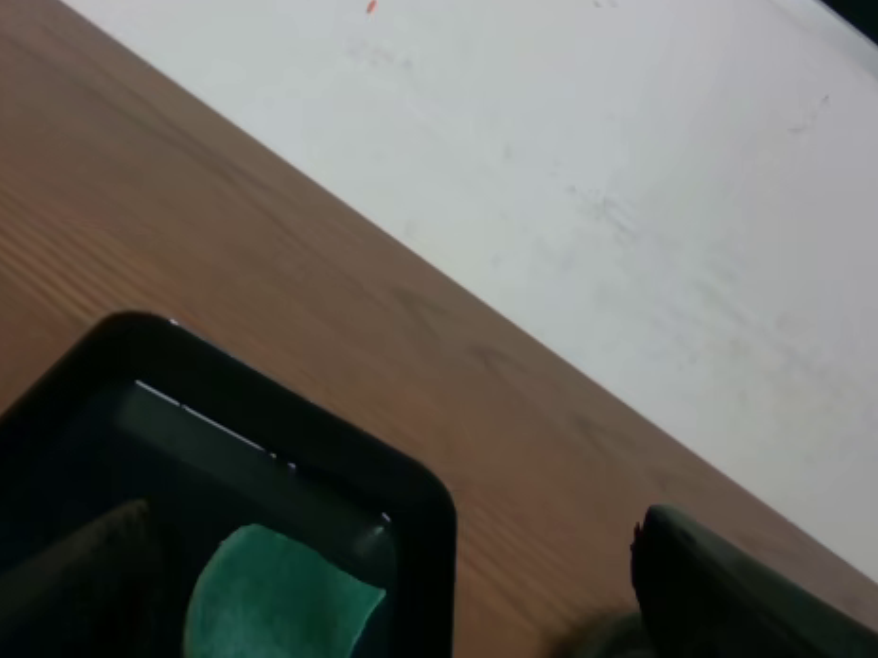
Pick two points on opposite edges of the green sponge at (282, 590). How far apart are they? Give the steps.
True size ≈ 7.8 cm
Opposite edges: (193, 590), (385, 590)
Size in the image = 385 - 193 = 192 px
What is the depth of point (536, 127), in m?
0.546
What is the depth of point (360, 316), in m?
0.471
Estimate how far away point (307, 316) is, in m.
0.432
